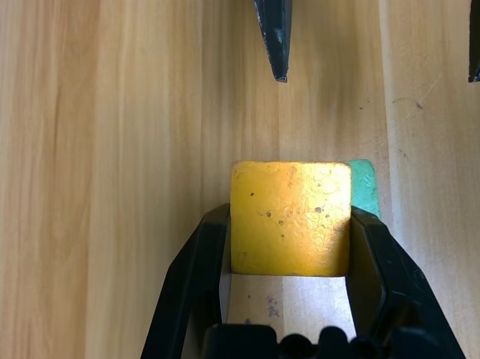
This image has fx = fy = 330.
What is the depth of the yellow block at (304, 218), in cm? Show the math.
True size ≈ 3.9 cm
Edges: (231, 217), (349, 219)
Size in the image = √((349 − 231)² + (219 − 217)²) = 118 px
Depth = focal length × true size / size in the image = 330 × 3.9 / 118 = 10.9 cm
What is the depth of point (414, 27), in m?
0.246
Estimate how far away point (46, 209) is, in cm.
23.4
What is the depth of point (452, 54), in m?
0.243
